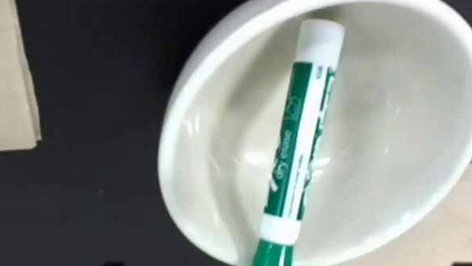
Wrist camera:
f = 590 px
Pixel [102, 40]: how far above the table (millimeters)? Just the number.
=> 0
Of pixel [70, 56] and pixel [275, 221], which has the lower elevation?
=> pixel [70, 56]
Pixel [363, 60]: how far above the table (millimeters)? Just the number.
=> 17
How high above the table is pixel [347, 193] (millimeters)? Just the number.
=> 40
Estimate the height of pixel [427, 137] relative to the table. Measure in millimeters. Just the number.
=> 44
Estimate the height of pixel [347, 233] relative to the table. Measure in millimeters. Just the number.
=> 58
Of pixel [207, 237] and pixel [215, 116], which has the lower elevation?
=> pixel [215, 116]
